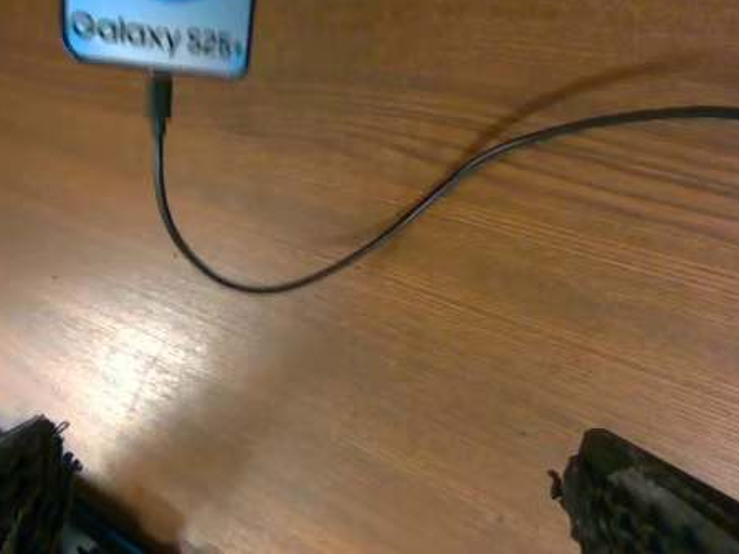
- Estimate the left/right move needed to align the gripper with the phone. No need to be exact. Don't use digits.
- sixty-nine millimetres to the left
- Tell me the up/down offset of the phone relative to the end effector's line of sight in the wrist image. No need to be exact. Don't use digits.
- seventy-one millimetres up
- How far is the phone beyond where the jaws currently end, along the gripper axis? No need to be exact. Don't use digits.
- one hundred sixty-seven millimetres
